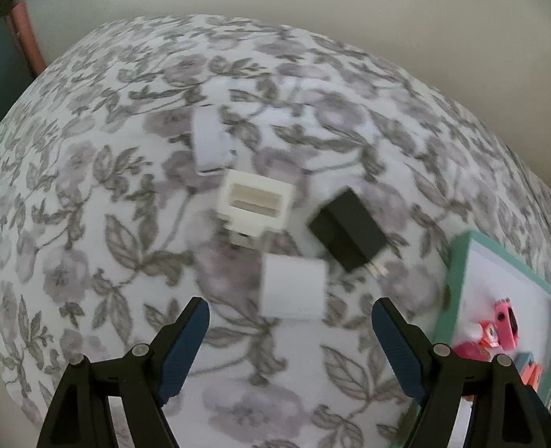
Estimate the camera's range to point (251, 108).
23 cm.
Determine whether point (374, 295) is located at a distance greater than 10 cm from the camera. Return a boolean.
True
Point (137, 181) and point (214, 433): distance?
22 cm.
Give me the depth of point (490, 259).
19 cm.
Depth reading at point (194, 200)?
19 cm.
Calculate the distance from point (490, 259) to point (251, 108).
31 cm.
